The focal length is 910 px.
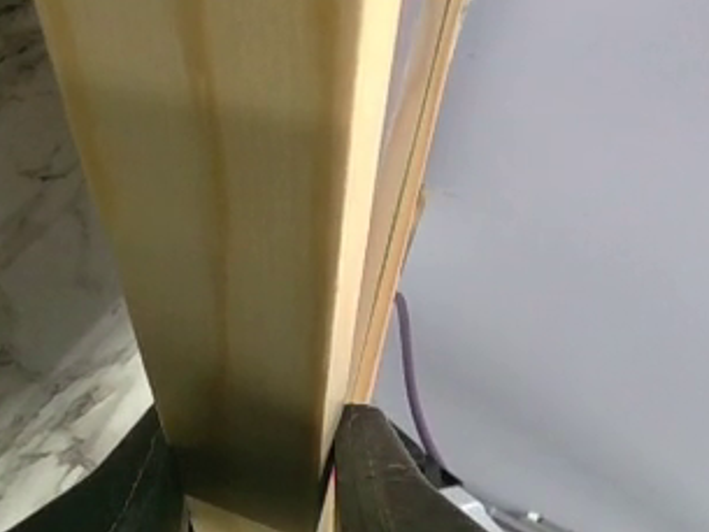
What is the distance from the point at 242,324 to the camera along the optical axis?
93 millimetres

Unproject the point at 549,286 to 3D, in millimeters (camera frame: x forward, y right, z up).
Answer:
(800, 169, -19)

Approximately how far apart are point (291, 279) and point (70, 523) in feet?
0.112

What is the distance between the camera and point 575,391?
2.743ft

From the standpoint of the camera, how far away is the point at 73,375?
369 millimetres

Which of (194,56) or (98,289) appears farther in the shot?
(98,289)

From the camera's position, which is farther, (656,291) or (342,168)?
(656,291)

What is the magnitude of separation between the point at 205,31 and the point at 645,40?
0.671 m

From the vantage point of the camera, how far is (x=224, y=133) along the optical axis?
70 mm

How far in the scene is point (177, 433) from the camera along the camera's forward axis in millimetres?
117

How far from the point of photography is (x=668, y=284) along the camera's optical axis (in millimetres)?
756

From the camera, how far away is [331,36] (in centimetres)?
6.0

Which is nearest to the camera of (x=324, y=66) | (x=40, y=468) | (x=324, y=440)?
(x=324, y=66)

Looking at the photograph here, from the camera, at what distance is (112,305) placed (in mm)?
373

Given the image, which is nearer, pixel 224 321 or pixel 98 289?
pixel 224 321

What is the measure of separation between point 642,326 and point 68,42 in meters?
0.767

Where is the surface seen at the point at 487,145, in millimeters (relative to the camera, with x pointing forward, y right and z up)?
(762, 108, 99)

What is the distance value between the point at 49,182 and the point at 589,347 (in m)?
0.609

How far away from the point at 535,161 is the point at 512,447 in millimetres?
298

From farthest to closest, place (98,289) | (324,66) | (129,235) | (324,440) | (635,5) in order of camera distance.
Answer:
(635,5) → (98,289) → (324,440) → (129,235) → (324,66)

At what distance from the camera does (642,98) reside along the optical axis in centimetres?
69.8

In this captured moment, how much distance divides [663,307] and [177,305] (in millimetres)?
728

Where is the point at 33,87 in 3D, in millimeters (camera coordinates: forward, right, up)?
(265, -94, 52)
